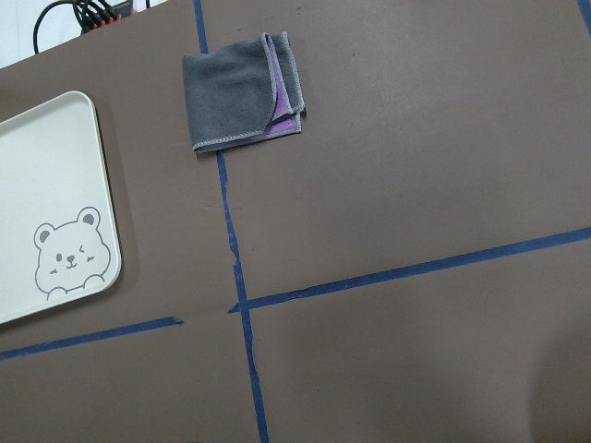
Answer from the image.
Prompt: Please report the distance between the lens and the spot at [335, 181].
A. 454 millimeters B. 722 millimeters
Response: A.

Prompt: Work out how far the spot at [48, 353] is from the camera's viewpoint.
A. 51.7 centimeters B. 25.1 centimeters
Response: A.

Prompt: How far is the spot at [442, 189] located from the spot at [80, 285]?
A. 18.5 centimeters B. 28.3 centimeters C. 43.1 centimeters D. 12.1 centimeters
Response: C.

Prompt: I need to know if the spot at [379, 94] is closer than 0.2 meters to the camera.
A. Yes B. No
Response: B.

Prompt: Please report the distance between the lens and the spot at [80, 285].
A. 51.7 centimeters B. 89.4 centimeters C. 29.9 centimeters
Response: A.

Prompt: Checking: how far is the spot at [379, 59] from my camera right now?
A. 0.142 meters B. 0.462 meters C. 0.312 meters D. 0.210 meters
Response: B.

